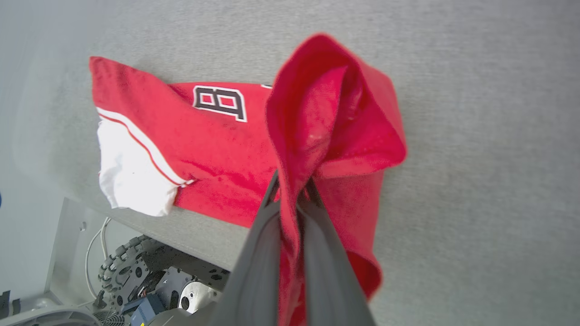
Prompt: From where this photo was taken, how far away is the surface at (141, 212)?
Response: 247 mm

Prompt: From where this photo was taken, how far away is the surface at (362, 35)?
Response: 178 mm

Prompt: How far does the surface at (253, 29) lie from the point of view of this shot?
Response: 217 mm

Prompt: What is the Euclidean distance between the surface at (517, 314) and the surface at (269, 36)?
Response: 284 mm

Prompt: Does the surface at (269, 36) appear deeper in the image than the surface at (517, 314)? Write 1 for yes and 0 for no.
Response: 1

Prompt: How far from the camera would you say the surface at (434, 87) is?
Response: 157 mm

